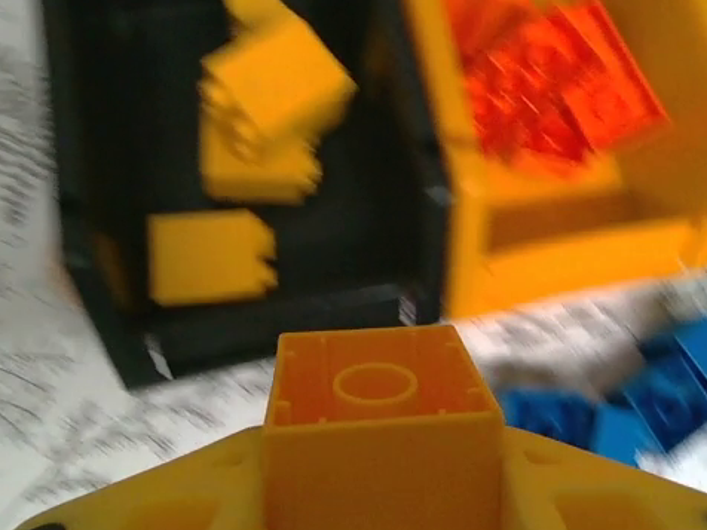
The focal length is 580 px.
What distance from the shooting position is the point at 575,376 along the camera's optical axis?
10.10 inches

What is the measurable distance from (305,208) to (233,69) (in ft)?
0.248

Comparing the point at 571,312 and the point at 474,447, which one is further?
the point at 571,312

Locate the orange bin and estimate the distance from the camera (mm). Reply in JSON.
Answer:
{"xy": [591, 251], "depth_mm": 222}

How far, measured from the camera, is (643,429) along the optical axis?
22.4 centimetres

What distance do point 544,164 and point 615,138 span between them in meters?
0.033

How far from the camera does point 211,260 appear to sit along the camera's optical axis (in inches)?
8.49

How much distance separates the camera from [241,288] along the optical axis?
8.47 inches

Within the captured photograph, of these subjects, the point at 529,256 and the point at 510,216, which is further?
the point at 510,216

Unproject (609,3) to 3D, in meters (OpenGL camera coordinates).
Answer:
(0.118, 0.120, -0.256)

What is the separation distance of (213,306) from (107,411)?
7.0 cm

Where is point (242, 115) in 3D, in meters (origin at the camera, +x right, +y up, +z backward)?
(-0.037, 0.051, -0.195)

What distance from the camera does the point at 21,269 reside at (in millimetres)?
242

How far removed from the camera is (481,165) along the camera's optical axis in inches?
7.26

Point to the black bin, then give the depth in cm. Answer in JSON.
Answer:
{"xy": [265, 330], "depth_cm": 20.8}

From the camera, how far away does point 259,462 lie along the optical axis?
0.080m

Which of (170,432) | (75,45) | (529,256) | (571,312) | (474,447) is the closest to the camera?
(474,447)

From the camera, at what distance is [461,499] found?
0.077 meters

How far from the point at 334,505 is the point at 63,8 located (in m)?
0.179
